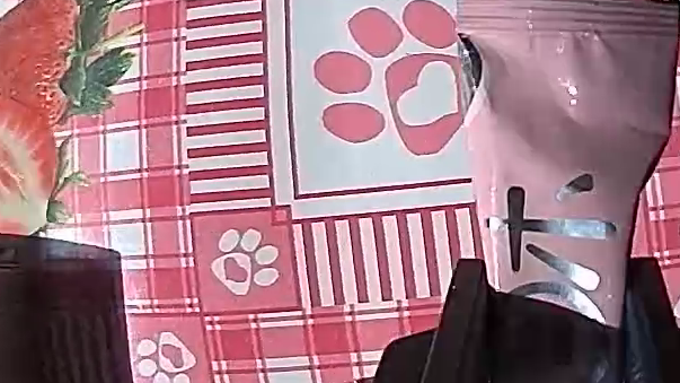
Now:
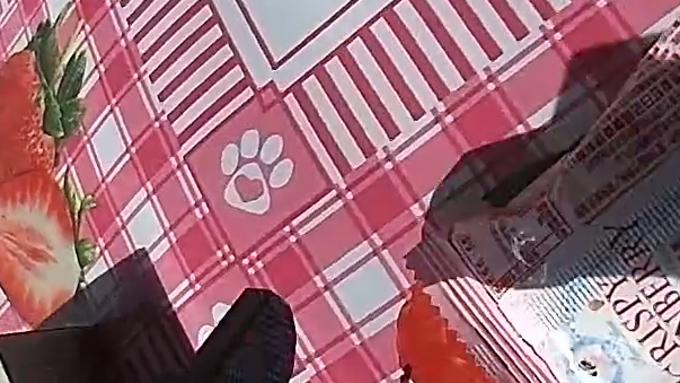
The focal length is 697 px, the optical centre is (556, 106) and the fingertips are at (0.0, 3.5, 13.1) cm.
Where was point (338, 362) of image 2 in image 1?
out of view
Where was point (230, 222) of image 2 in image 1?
[208, 285]
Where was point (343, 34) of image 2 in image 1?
[360, 208]
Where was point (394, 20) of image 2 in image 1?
[402, 223]
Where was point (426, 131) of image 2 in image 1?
[386, 312]
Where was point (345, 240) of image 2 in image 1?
[292, 348]
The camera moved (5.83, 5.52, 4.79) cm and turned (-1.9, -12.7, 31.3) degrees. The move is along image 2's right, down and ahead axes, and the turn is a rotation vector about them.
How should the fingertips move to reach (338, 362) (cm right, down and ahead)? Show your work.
Match in image 1: out of view, so can't triangulate
Estimated depth ≈ 15.0 cm
Right of the camera ≈ -5.1 cm
Down from the camera ≈ 6.0 cm
From the fingertips = (right, down, depth) − fingertips = (-5.1, 6.0, 15.0) − (0.0, 3.5, 13.1) = (-5.1, 2.5, 1.9) cm
Between the fingers? no
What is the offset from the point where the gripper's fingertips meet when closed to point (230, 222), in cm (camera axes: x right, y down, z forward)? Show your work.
Match in image 1: (208, 285)
Lens distortion: noticeable, but triangulation still works here
Corrected for the turn = (208, 285) rotated by (1.9, 12.7, -31.3) degrees = (503, 355)
Parallax in x = 503 − 230 = 273 px
Pixels from centre = 503 − 556 = -53 px
Depth = (focal length × move right − pixels from centre × move ahead) / parallax = (697 × 5.83 − (-53) × 4.79) / 273 = (4063.51 − (-253.87)) / 273 = 4317.38 / 273 = 15.8 cm
Right of the camera ≈ -8.1 cm
Down from the camera ≈ 2.9 cm
From the fingertips = (right, down, depth) − fingertips = (-8.1, 2.9, 15.8) − (0.0, 3.5, 13.1) = (-8.1, -0.6, 2.7) cm
Between the fingers? no
